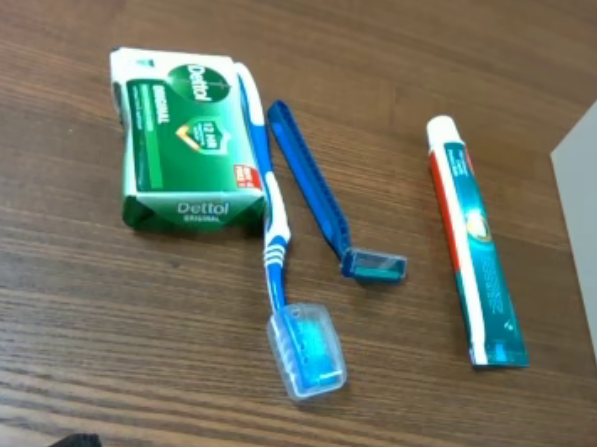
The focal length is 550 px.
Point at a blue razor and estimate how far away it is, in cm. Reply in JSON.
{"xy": [370, 266], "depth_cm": 24.6}
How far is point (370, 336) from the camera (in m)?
0.239
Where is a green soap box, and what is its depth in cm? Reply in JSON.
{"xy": [190, 184], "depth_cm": 21.5}
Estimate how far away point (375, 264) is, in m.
0.248
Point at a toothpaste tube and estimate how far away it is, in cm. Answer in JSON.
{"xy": [496, 345], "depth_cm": 24.7}
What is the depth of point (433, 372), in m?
0.240
